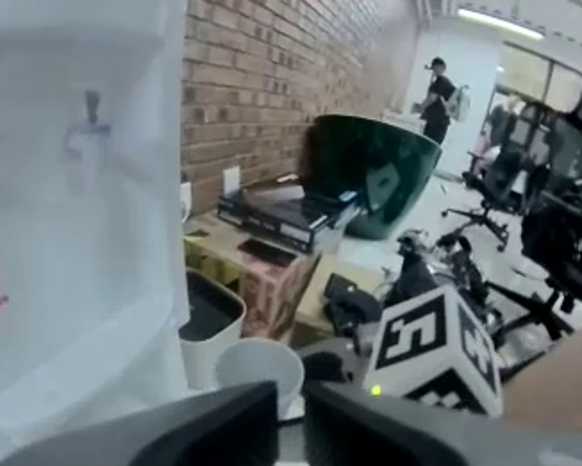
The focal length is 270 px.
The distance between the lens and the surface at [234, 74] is 824 mm.
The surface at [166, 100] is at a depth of 223 mm.
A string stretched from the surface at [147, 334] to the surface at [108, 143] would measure 207 mm.
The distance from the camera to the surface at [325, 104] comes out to 1556 mm.
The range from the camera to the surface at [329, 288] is 679 mm.
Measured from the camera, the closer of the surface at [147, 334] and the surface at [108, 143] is the surface at [108, 143].
